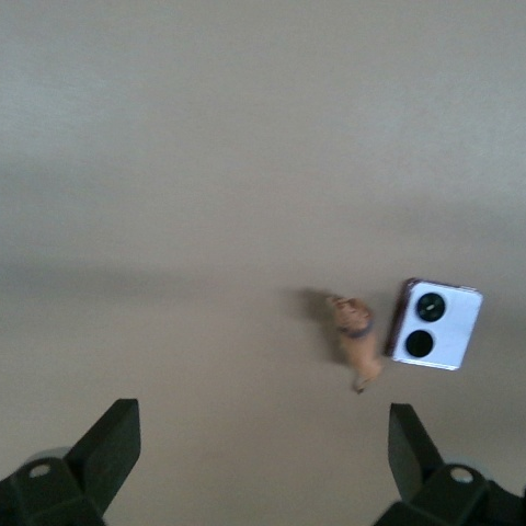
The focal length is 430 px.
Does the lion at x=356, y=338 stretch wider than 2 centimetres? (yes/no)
Yes.
